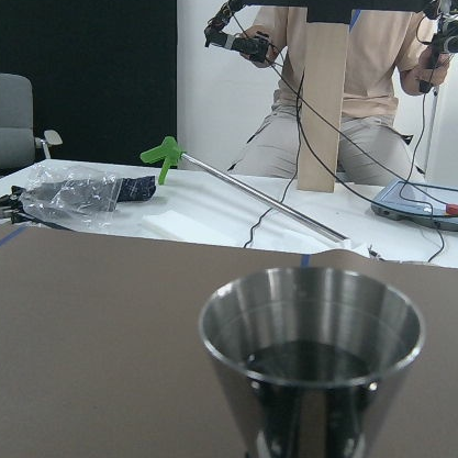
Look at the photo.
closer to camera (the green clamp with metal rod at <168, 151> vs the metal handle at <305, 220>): the metal handle
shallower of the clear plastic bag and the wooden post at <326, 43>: the clear plastic bag
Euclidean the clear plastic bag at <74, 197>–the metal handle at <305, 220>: 451mm
